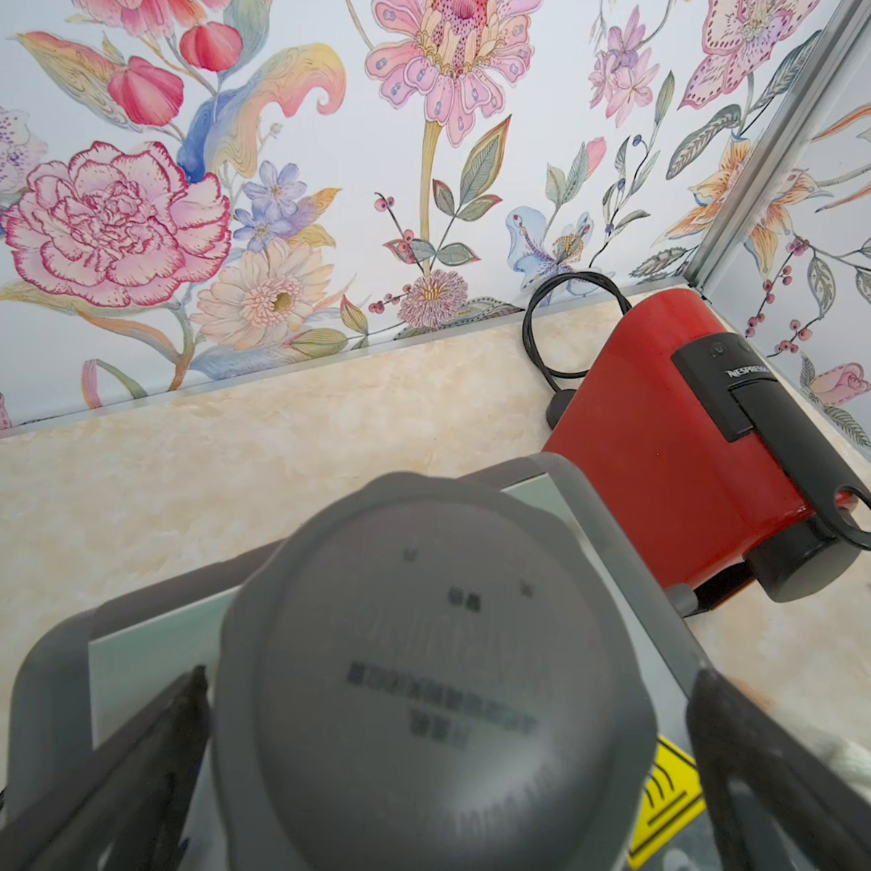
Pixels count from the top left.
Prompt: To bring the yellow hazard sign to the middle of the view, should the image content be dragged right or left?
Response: left

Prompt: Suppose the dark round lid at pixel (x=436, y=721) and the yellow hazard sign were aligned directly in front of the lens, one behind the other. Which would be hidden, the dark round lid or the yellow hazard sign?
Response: the yellow hazard sign

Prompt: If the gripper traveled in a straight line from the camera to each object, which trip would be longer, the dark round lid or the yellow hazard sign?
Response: the yellow hazard sign

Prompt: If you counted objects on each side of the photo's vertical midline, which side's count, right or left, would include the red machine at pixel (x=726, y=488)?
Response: right

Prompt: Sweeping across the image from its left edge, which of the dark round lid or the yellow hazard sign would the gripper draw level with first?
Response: the dark round lid

